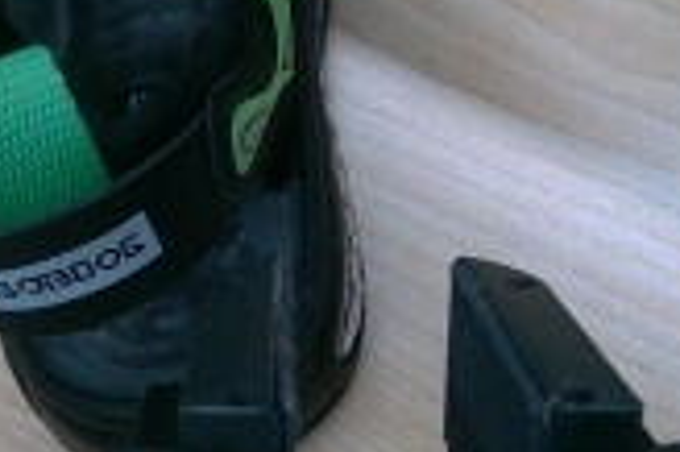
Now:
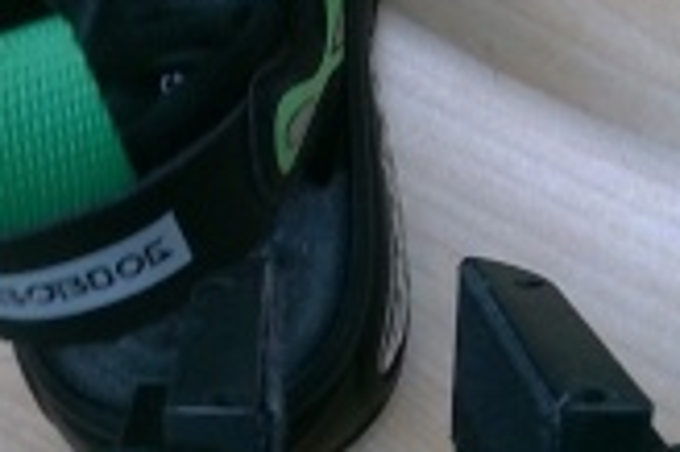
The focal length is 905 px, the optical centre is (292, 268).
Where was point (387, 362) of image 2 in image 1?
[345, 349]
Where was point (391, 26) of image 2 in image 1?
[340, 44]
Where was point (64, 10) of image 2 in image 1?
[39, 38]
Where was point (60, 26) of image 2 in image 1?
[41, 52]
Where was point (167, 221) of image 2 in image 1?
[139, 219]
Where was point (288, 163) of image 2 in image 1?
[245, 166]
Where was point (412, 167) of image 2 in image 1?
[364, 173]
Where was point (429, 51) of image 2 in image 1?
[375, 66]
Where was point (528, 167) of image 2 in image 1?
[470, 168]
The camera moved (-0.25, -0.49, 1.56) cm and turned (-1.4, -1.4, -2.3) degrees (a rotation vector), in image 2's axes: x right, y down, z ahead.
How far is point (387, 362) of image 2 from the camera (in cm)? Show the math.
In image 1: (345, 349)
Lens distortion: small
Corrected for the turn = (345, 349) rotated by (1.4, 1.4, 2.3) degrees = (364, 329)
Shift in y = 329 - 362 = -33 px
Pixels from centre = 329 - 268 = 61 px
Depth = (focal length × move down - pixels from centre × move ahead) / shift = (905 × (-0.49) - 61 × 1.56) / (-33) = (-443.45 - 95.16) / (-33) = -538.61 / (-33) = 16.3 cm
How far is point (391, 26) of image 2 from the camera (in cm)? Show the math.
In image 1: (340, 44)
Lens distortion: small
Corrected for the turn = (340, 44) rotated by (1.4, 1.4, 2.3) degrees = (372, 23)
Shift in x = 372 - 391 = -19 px
Pixels from centre = 372 - 292 = 80 px
Depth = (focal length × move right - pixels from centre × move ahead) / shift = (905 × (-0.25) - 80 × 1.56) / (-19) = (-226.25 - 124.8) / (-19) = -351.05 / (-19) = 18.5 cm
